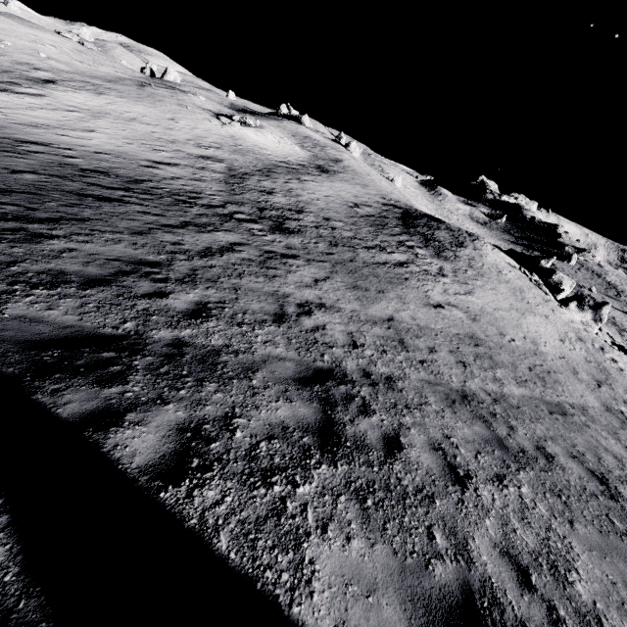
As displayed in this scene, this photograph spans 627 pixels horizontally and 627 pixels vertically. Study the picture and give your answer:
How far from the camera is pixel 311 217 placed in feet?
72.8

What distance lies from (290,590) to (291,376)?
3.59 m

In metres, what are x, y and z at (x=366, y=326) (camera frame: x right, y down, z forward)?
(1.71, 0.42, 10.05)

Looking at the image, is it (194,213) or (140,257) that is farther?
(194,213)

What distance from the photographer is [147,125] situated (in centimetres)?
2764

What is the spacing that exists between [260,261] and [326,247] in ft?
20.9

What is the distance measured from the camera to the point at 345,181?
3866 cm

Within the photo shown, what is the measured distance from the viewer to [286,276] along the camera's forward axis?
11516mm

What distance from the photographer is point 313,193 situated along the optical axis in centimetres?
2850

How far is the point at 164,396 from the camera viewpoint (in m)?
4.22

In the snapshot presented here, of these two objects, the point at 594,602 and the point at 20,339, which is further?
the point at 20,339

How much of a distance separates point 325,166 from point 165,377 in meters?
46.5

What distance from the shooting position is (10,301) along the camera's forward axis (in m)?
5.21

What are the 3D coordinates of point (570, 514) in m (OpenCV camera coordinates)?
(4.19, 3.28, 5.11)

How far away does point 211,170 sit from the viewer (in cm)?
2392

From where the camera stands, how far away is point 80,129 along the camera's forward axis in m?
21.5

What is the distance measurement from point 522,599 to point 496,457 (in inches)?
114

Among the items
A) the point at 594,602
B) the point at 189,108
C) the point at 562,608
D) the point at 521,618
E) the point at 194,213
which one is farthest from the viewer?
the point at 189,108

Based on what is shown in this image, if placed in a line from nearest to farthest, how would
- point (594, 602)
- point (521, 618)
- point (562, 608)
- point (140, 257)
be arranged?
point (521, 618)
point (562, 608)
point (594, 602)
point (140, 257)

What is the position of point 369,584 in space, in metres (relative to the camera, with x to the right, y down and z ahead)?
(0.53, 2.53, 2.93)

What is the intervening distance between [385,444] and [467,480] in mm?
1373

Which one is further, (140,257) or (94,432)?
(140,257)

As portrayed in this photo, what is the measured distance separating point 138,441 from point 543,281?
114 ft
